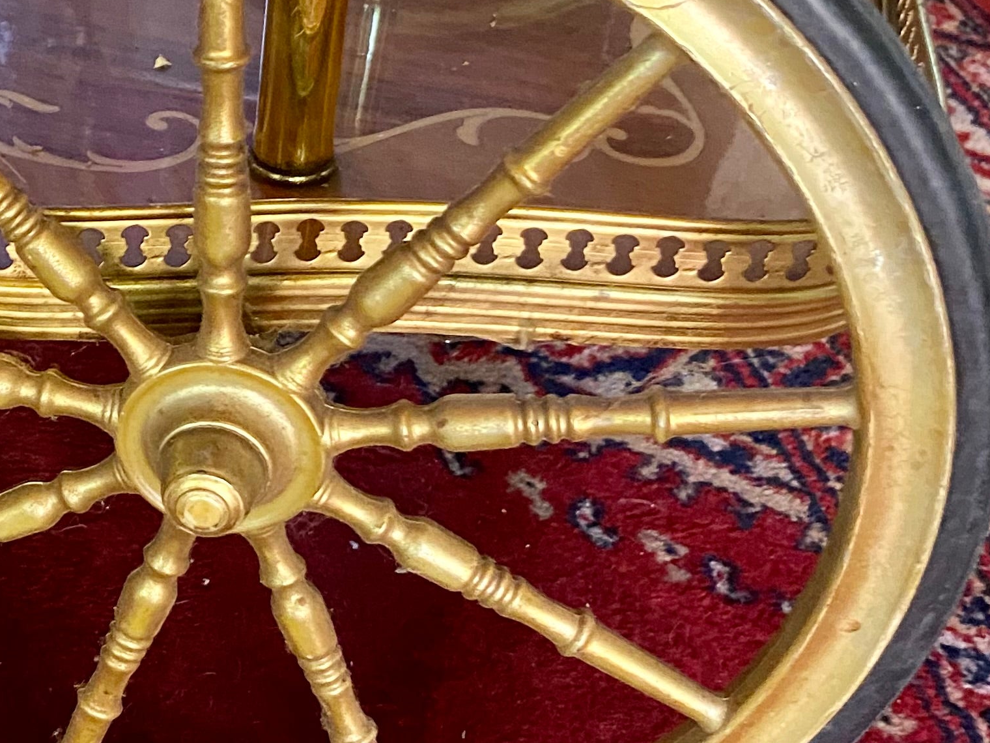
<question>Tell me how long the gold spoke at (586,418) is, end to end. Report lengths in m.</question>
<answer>0.114 meters</answer>
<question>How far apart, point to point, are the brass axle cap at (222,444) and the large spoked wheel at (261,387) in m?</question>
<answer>0.016 meters</answer>
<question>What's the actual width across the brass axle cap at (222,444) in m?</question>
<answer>0.047 meters</answer>
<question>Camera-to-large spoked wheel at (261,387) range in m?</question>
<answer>0.639 meters</answer>
